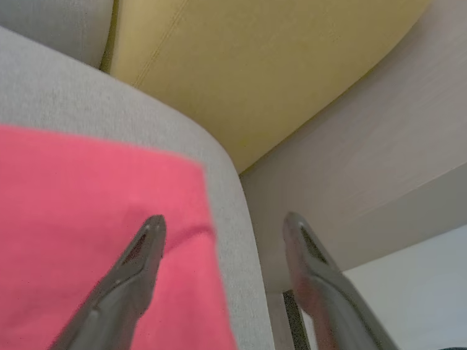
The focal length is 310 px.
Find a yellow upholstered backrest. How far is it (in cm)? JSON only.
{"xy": [253, 29], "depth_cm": 35.8}
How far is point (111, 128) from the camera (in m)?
0.28
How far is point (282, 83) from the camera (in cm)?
42.8
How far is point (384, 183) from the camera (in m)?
0.41
